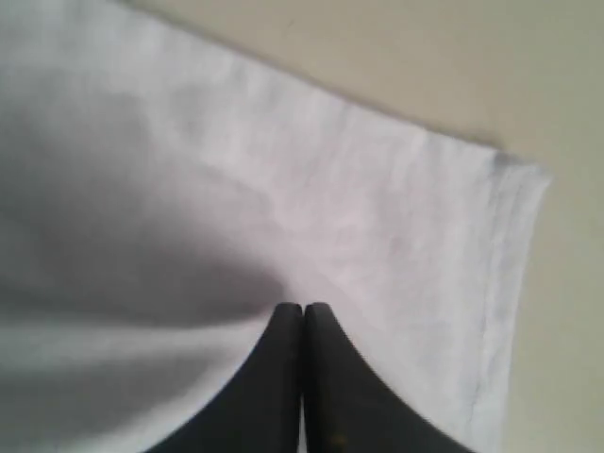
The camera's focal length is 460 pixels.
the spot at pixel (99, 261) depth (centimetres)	11.6
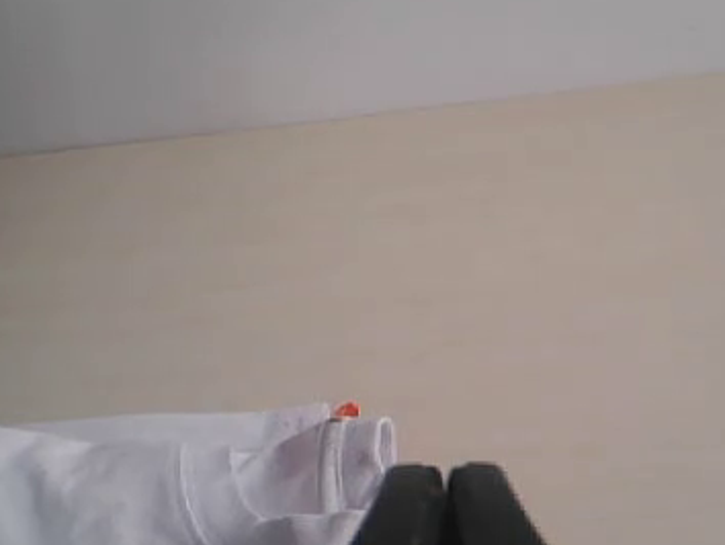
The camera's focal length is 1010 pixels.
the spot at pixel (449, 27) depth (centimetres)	63.0
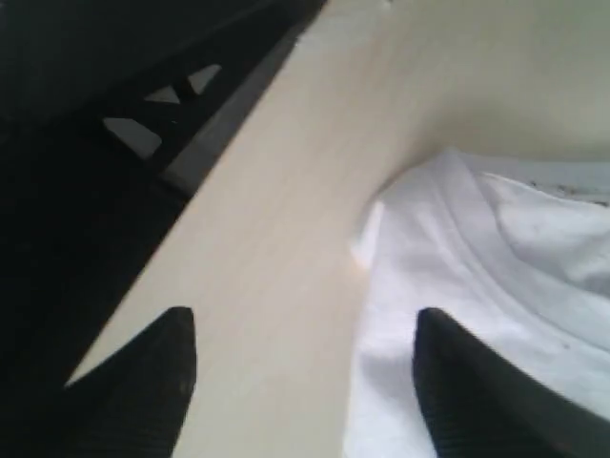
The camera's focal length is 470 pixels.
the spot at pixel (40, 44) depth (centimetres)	30.5
